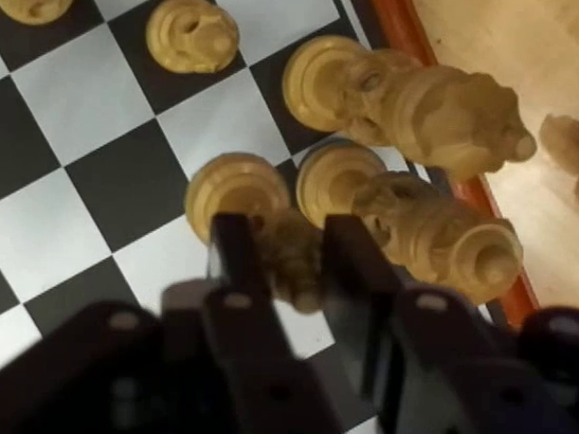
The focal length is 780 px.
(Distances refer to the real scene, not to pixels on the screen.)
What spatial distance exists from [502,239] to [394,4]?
0.408 ft

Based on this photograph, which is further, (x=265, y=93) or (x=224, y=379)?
(x=265, y=93)

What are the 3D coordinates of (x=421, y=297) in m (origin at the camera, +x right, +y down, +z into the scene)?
(0.021, 0.013, 0.135)

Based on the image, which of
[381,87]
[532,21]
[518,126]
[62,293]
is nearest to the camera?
[518,126]

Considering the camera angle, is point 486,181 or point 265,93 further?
point 486,181

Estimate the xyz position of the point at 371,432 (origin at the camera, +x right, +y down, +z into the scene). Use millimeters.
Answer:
(33, 92, 348)

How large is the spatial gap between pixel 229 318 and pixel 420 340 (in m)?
0.029

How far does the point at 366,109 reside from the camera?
24.1 cm

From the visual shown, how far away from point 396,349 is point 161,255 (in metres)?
0.181

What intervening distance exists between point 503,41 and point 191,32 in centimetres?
16.3

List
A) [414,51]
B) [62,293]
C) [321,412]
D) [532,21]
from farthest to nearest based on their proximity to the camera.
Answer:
[532,21] → [414,51] → [62,293] → [321,412]

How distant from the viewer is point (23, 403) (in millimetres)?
95

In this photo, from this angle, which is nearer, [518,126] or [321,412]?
[321,412]

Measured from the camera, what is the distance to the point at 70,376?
102 millimetres

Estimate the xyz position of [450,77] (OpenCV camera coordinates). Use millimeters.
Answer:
(41, -37, 213)

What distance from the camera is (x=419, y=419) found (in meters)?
0.121

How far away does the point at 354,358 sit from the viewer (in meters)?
0.154

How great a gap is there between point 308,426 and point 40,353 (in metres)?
0.040

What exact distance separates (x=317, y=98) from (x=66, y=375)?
201 mm

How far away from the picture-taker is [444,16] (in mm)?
331

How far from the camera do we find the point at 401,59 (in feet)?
0.796

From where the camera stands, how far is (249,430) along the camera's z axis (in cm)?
9.0

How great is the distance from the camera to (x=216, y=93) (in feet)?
0.952
